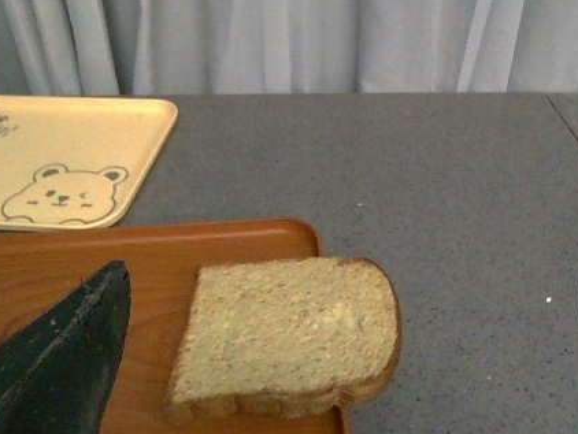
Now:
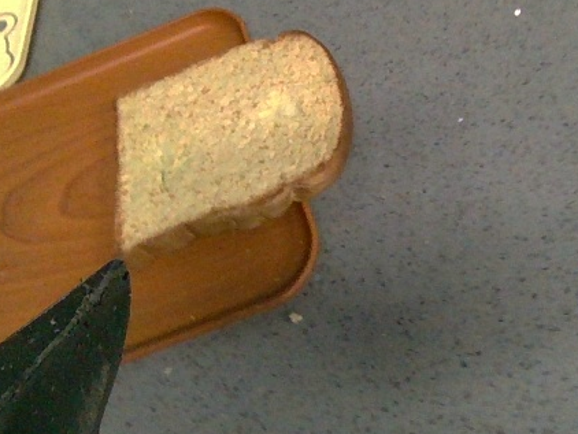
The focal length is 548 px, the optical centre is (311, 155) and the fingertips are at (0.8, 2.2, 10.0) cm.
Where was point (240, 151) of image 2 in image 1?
[300, 345]
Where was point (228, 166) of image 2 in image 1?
[287, 355]
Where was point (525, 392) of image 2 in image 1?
out of view
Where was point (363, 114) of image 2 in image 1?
[405, 346]
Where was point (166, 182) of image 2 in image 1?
[227, 352]
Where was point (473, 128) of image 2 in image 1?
[499, 388]
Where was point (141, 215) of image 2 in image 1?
[198, 375]
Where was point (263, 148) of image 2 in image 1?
[321, 349]
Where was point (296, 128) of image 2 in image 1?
[354, 340]
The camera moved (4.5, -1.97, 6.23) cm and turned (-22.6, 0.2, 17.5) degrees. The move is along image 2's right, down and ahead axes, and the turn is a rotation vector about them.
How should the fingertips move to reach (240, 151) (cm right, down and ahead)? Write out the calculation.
Same point in image 1: (300, 345)
Lens distortion: small
With the camera's turn undone = (300, 345) rotated by (22.6, -0.2, -17.5) degrees = (321, 120)
Parallax in x = 321 - 240 = 81 px
Pixels from centre = 321 - 311 = 10 px
Depth = (focal length * move right - pixels from centre * move ahead) / parallax = (548 * 4.5 - 10 * 6.23) / 81 = (2466 - 62.3) / 81 = 2403.7 / 81 = 29.7 cm
Right of the camera = (x - centre x) * depth / focal length = (240 - 311) * 29.7 / 548 = -3.8 cm
Down from the camera = (y - centre y) * depth / focal length = (151 - 155) * 29.7 / 548 = -0.2 cm
Offset = (right, down, depth) - fingertips = (-3.8, -0.2, 29.7) - (0.8, 2.2, 10.0) = (-4.6, -2.4, 19.7) cm
Between the fingers? no
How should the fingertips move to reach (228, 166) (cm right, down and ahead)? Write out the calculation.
Same point in image 1: (287, 355)
Lens distortion: small
With the camera's turn undone = (287, 355) rotated by (22.6, -0.2, -17.5) degrees = (312, 132)
Parallax in x = 312 - 228 = 84 px
Pixels from centre = 312 - 311 = 1 px
Depth = (focal length * move right - pixels from centre * move ahead) / parallax = (548 * 4.5 - 1 * 6.23) / 84 = (2466 - 6.23) / 84 = 2459.77 / 84 = 29.3 cm
Right of the camera = (x - centre x) * depth / focal length = (228 - 311) * 29.3 / 548 = -4.4 cm
Down from the camera = (y - centre y) * depth / focal length = (166 - 155) * 29.3 / 548 = 0.6 cm
Offset = (right, down, depth) - fingertips = (-4.4, 0.6, 29.3) - (0.8, 2.2, 10.0) = (-5.2, -1.6, 19.3) cm
Between the fingers? no
